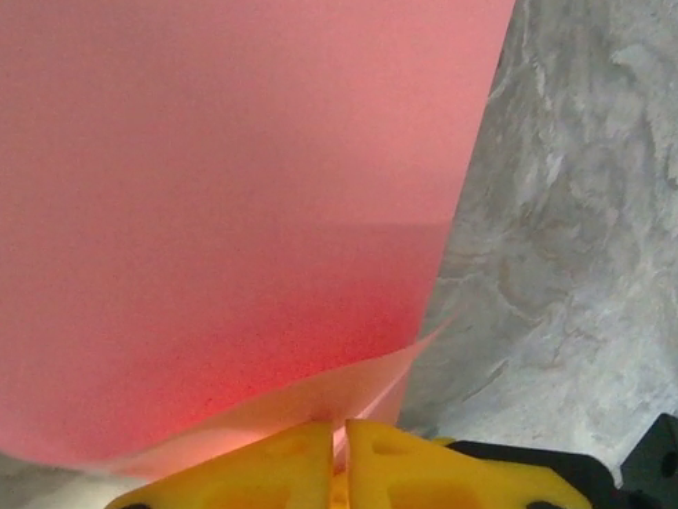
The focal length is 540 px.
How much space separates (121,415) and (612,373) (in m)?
0.284

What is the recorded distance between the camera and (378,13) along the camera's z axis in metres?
0.079

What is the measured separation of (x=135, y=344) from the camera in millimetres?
75

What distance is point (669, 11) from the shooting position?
0.502 ft

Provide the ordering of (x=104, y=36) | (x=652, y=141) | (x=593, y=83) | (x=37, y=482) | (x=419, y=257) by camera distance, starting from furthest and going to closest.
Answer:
(x=652, y=141)
(x=593, y=83)
(x=419, y=257)
(x=37, y=482)
(x=104, y=36)

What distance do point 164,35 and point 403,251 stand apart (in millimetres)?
61

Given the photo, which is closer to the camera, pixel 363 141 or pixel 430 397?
pixel 363 141

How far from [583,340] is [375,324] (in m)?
0.157

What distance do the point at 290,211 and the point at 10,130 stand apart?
0.129ft

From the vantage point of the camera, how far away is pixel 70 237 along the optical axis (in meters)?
0.063

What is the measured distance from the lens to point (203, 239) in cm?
7.5

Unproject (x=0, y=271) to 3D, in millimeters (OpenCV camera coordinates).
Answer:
(-38, 2, 60)

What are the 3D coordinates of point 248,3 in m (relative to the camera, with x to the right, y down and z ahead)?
(-0.011, -0.031, 0.066)

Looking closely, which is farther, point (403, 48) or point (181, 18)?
point (403, 48)

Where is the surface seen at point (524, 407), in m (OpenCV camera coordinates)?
(0.074, 0.061, 0.218)

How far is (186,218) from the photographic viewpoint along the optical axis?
72 mm

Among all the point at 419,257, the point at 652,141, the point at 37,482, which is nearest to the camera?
the point at 37,482

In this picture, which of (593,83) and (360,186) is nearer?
(360,186)

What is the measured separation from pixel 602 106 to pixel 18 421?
6.08 inches

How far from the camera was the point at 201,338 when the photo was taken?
0.082m

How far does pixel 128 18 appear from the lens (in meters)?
0.058

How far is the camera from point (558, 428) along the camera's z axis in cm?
26.8

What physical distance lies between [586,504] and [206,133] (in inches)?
4.37
